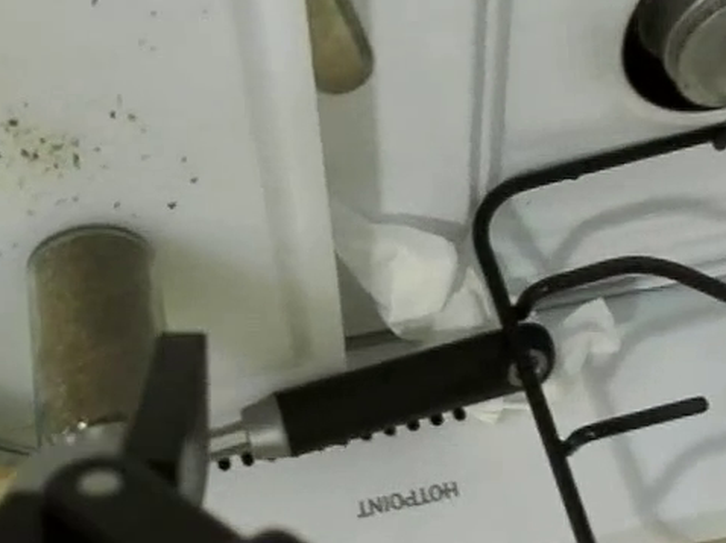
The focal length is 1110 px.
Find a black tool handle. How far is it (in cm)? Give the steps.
Pixel: (381, 398)
Endpoints: (284, 428), (510, 363)
Apparent size = sqrt((510 - 284)^2 + (428 - 363)^2) = 235 px
Actual size ≈ 9.6 cm
Distance from the camera = focal length * actual size / apparent size = 1110 * 9.6 / 235 = 45.3 cm
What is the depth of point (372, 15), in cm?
37.5
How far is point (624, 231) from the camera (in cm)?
50.5
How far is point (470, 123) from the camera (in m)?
0.427
